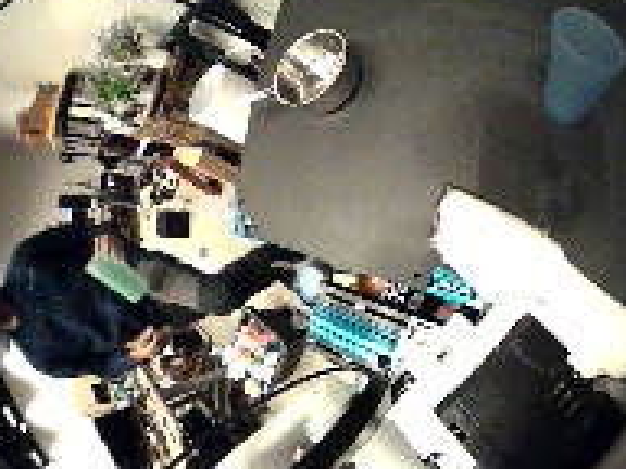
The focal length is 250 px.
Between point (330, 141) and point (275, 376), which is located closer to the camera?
point (330, 141)

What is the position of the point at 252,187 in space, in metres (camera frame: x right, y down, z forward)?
(-0.167, -0.132, 0.680)

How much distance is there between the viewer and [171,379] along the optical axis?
2479 mm

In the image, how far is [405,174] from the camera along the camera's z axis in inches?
16.61

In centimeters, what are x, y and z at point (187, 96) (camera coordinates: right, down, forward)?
(-65.9, -73.8, 114.6)

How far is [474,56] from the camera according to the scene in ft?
1.109

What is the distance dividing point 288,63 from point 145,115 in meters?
0.984

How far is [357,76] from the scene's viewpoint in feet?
1.518

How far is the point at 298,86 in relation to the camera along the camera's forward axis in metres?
0.548

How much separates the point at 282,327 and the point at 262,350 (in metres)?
0.188

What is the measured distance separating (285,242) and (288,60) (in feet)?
1.411

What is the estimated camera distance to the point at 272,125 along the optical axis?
646 mm

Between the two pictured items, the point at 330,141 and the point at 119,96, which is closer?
the point at 330,141

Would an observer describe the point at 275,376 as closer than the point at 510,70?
No

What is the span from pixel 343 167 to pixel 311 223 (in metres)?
0.137

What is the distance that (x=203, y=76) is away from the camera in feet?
3.429

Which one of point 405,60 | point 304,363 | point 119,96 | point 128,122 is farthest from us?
point 304,363

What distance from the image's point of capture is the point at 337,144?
1.690 feet

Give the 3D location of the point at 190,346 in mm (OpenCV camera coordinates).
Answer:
(-1409, 1253, 2501)

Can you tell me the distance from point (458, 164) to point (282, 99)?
38.1 centimetres

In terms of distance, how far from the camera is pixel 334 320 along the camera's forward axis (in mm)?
601

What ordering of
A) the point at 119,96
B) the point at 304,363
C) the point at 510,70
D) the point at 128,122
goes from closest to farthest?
the point at 510,70 < the point at 119,96 < the point at 128,122 < the point at 304,363

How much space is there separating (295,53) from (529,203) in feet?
1.835
